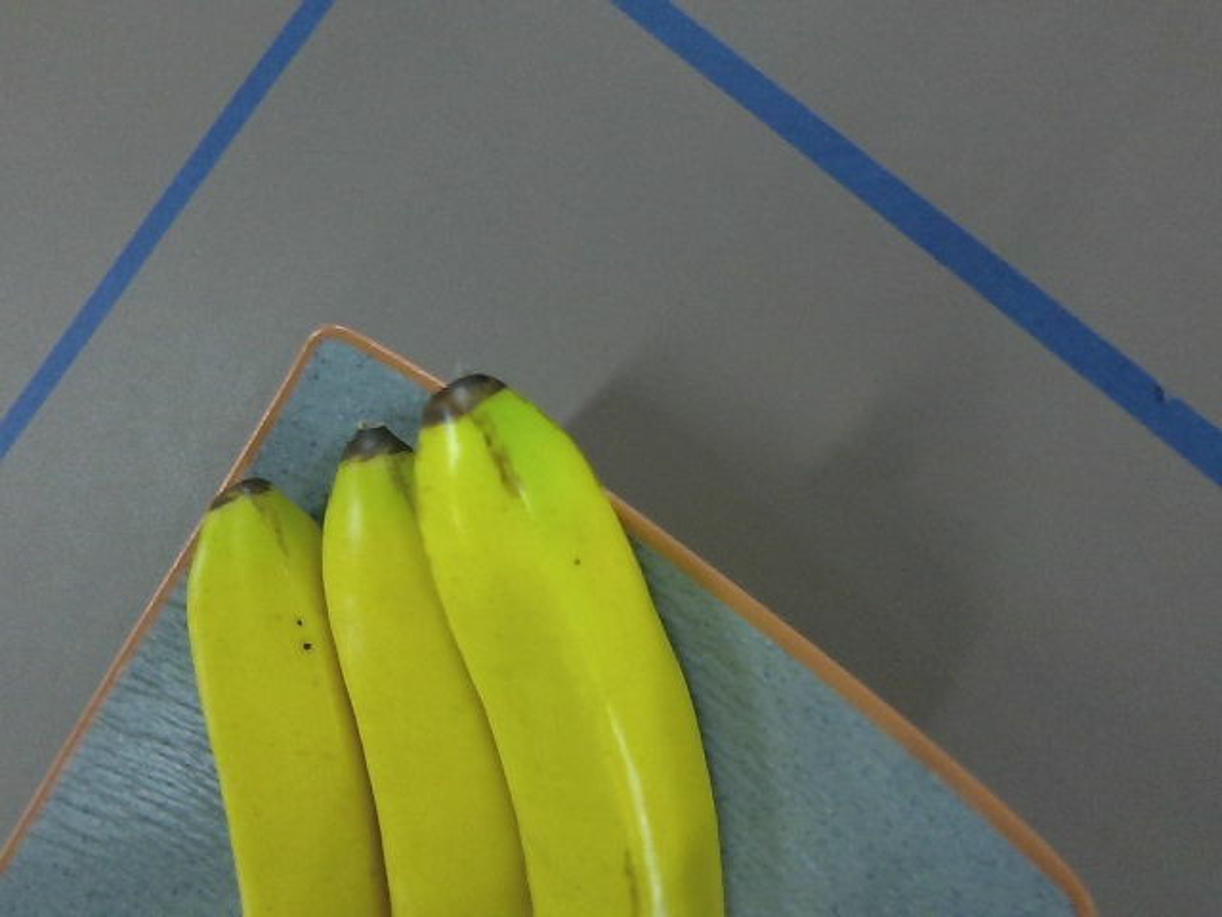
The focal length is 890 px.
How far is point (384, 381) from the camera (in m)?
0.212
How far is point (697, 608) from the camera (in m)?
0.190
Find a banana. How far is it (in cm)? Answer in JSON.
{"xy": [541, 583], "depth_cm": 17.2}
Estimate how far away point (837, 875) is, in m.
0.183
